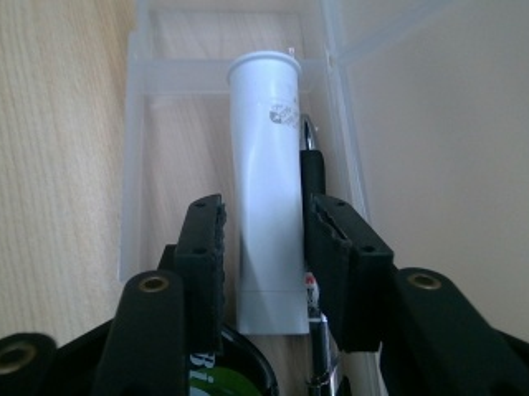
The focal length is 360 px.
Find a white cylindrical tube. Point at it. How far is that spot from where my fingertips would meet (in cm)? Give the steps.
Where the fingertips would meet: at (264, 218), depth ≈ 11.2 cm
White cylindrical tube: at (263, 71), depth ≈ 9.4 cm
Ahead = object depth - fingertip depth = 9.4 - 11.2 = -1.8 cm
Right of the fingertips ≈ -0.2 cm
Down from the fingertips ≈ -4.0 cm
Total distance = √(ahead² + right² + down²) = √((-1.8)² + (-0.2)² + (-4.0)²) = 4.4 cm
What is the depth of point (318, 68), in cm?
14.8
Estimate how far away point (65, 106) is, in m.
0.137
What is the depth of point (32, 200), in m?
0.126
